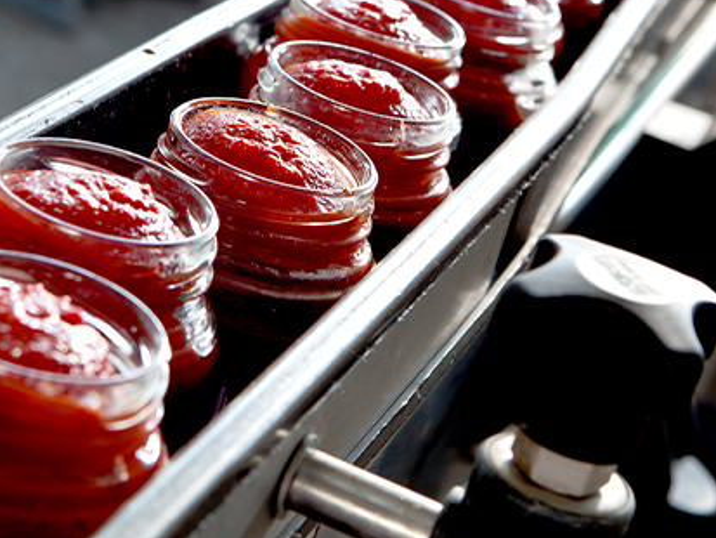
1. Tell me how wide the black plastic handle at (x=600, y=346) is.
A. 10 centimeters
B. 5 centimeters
B
